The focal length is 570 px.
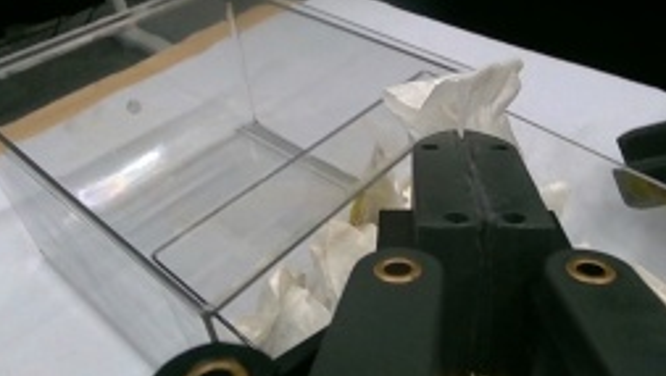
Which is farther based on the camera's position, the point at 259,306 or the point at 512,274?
the point at 259,306

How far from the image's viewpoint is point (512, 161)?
101 mm

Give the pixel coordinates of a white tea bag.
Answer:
(456,95)

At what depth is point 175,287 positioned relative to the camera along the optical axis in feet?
0.580

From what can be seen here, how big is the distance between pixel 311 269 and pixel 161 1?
182 mm

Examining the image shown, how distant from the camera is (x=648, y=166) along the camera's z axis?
27.1 centimetres

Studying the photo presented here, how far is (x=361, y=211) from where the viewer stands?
243mm

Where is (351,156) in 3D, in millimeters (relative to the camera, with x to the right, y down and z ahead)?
(8, -13, 240)

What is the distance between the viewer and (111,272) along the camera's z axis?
22.9 centimetres

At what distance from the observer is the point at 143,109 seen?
0.346 meters

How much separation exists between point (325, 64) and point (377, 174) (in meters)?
0.130

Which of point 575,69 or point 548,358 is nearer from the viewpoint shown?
point 548,358

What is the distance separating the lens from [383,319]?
0.208ft

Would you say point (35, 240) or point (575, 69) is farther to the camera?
point (575, 69)

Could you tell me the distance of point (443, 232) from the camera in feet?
0.260

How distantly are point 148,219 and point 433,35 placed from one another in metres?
0.286

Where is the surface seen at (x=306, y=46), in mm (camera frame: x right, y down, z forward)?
(-14, -79, 319)
